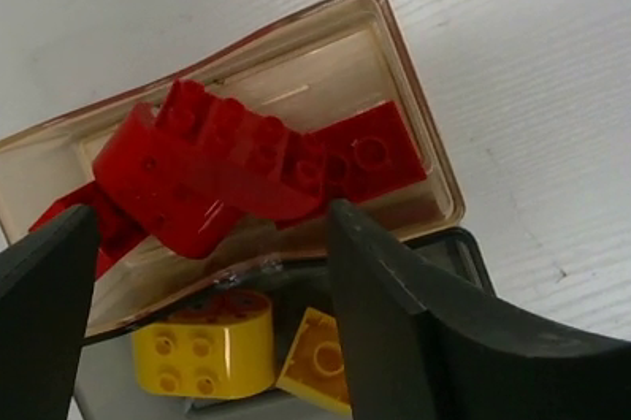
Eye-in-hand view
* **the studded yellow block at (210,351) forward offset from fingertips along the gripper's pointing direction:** 12 millimeters
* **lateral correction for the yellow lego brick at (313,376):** right
